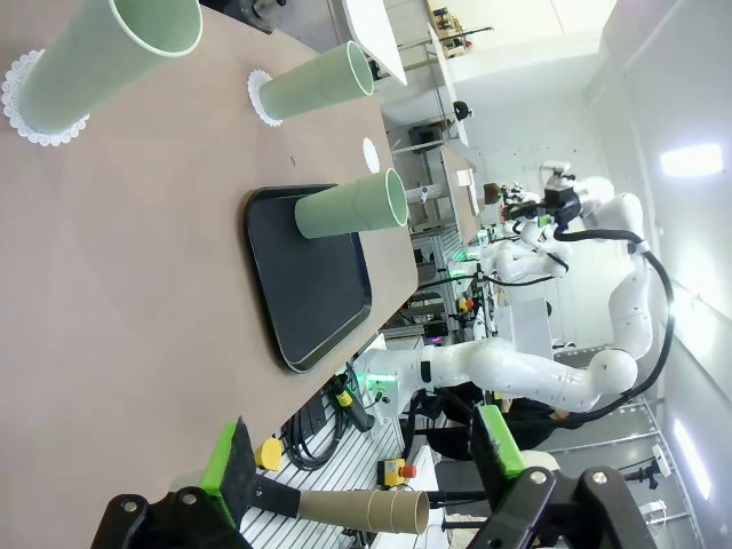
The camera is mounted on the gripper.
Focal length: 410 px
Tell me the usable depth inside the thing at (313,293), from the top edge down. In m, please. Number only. 0.01
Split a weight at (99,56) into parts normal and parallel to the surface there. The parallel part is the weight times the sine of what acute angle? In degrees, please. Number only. 86
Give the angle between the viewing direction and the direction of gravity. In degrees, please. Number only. 68
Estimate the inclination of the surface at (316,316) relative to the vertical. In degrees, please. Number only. 89
